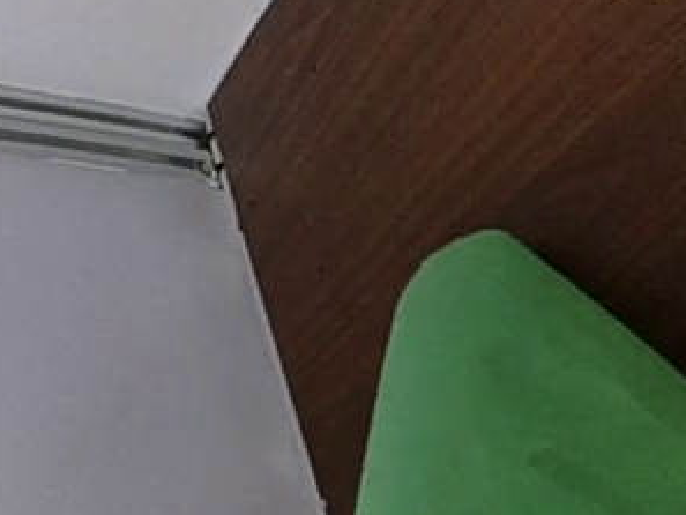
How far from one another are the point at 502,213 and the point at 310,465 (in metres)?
0.152

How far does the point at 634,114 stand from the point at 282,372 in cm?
21.2

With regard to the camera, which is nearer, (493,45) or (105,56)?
(493,45)

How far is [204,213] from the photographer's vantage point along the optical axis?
51.8 cm

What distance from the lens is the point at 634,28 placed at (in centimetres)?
23.8

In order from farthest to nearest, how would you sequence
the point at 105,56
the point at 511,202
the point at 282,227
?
the point at 105,56 → the point at 282,227 → the point at 511,202

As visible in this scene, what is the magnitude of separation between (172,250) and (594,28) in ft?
1.014

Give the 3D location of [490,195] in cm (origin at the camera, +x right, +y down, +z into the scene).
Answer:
(5.4, -2.3, 28.1)

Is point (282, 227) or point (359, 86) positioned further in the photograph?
point (282, 227)

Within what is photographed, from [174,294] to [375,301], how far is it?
0.578 ft

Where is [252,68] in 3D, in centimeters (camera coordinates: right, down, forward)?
(-5.1, -11.0, 44.1)

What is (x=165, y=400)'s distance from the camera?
16.08 inches

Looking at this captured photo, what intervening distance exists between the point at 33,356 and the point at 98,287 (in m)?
0.065

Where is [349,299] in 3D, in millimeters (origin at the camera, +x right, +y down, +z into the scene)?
(3, 18, 340)

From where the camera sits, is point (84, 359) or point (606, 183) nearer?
point (606, 183)

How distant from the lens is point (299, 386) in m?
0.362

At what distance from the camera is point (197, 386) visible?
0.425 metres

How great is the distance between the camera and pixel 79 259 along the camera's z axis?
0.438 meters

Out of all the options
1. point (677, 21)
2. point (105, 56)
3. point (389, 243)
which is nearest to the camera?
point (677, 21)

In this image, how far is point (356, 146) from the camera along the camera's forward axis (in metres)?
0.351

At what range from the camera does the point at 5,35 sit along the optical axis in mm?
420

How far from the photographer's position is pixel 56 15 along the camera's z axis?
421 mm

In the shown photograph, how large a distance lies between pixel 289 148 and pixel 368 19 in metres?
0.080
